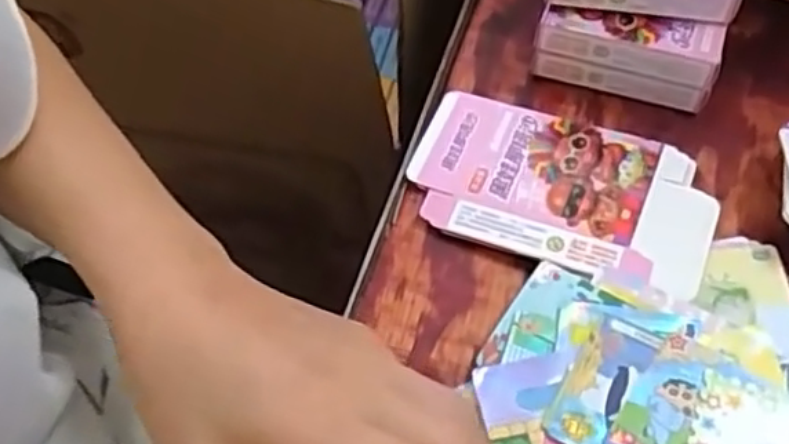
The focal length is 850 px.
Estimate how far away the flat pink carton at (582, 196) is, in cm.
42.9
